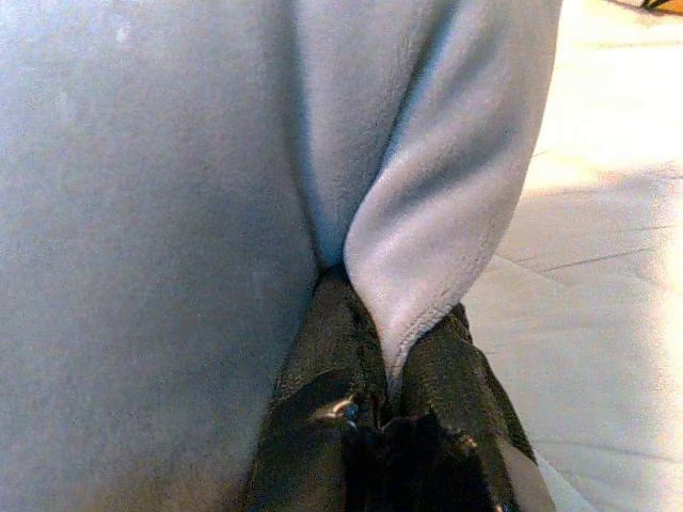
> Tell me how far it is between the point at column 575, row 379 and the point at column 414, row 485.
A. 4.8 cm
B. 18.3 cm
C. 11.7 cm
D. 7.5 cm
B. 18.3 cm
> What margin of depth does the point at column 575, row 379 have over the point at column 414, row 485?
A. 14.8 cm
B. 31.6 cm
A. 14.8 cm
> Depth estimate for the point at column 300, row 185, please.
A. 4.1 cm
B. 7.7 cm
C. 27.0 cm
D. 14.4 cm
B. 7.7 cm
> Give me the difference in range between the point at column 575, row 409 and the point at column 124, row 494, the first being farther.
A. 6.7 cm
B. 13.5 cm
B. 13.5 cm
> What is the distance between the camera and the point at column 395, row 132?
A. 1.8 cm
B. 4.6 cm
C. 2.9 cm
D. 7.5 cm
D. 7.5 cm
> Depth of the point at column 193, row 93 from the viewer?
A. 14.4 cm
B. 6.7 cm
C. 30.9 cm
B. 6.7 cm
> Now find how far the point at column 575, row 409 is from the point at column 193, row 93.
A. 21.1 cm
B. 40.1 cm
A. 21.1 cm
